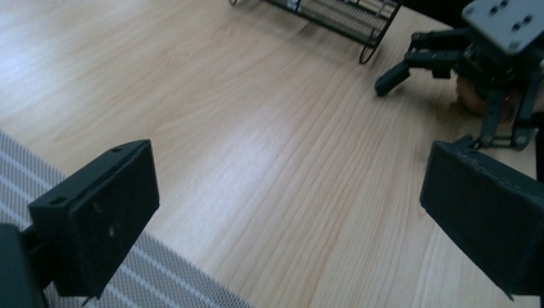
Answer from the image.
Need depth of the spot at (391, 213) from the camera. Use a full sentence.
The distance between the lens and the spot at (391, 213) is 24 centimeters.

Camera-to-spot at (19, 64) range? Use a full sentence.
Seen from the camera, the spot at (19, 64) lies at a depth of 26 centimeters.

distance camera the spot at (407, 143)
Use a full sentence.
Along the camera's viewing axis, the spot at (407, 143) is 29 centimeters out.

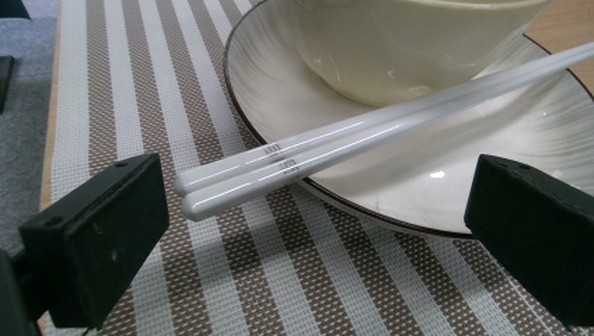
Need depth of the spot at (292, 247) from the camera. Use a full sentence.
The distance between the lens and the spot at (292, 247) is 12 centimeters.

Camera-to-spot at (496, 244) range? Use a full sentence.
Seen from the camera, the spot at (496, 244) lies at a depth of 8 centimeters.

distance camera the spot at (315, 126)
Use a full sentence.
Along the camera's viewing axis, the spot at (315, 126) is 15 centimeters out.

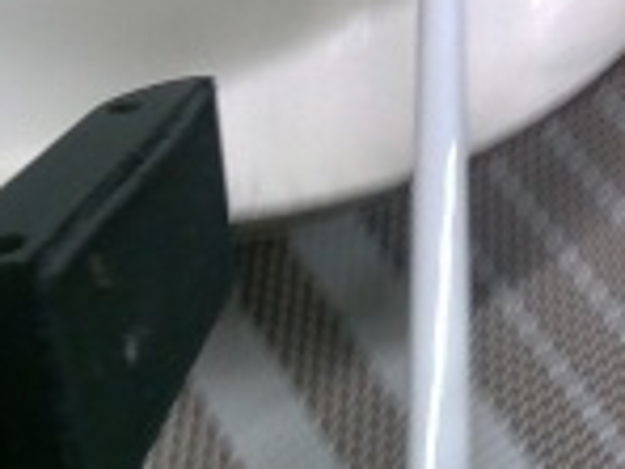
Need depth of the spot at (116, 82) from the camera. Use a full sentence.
The distance between the lens and the spot at (116, 82) is 16 centimeters.

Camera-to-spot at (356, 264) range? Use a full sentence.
Seen from the camera, the spot at (356, 264) lies at a depth of 15 centimeters.

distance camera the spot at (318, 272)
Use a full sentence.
Along the camera's viewing axis, the spot at (318, 272) is 15 centimeters out.

